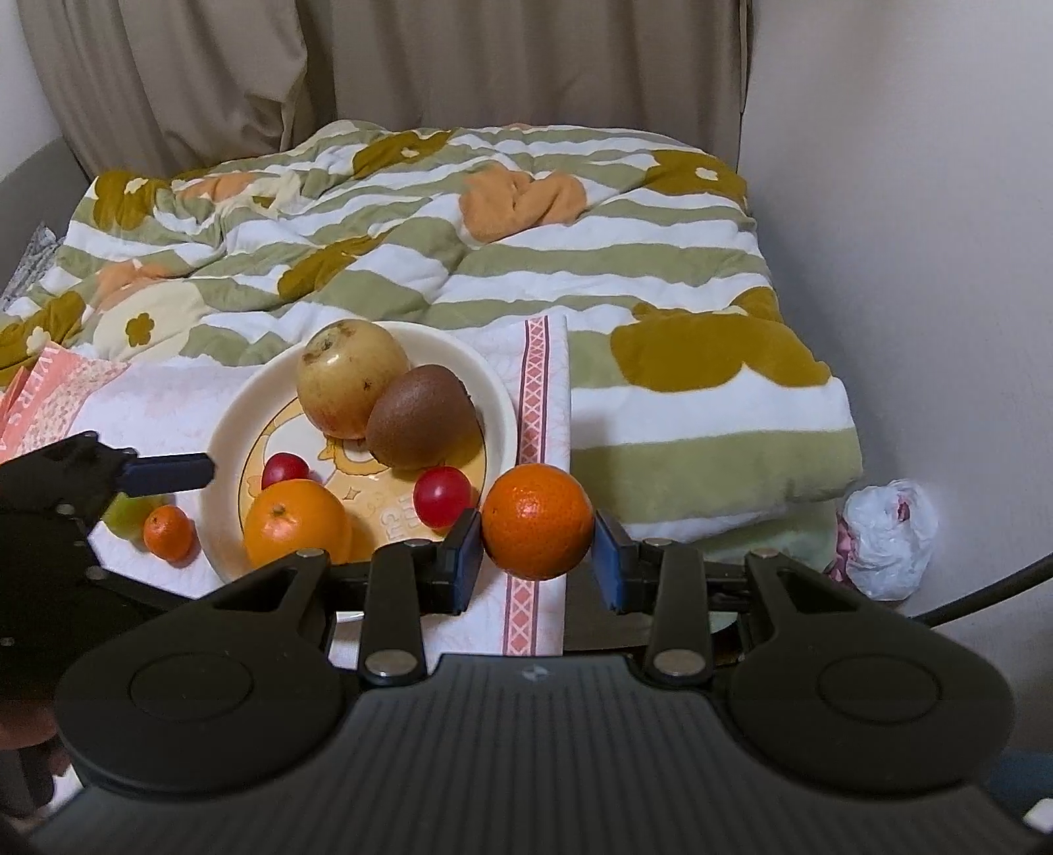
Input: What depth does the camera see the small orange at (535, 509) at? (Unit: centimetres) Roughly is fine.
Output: 13
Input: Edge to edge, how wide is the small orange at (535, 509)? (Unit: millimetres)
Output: 31
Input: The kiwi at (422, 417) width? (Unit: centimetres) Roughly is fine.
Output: 6
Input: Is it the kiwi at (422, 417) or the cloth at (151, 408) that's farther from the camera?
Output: cloth
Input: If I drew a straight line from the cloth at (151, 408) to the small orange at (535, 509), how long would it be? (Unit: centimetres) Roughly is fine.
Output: 39
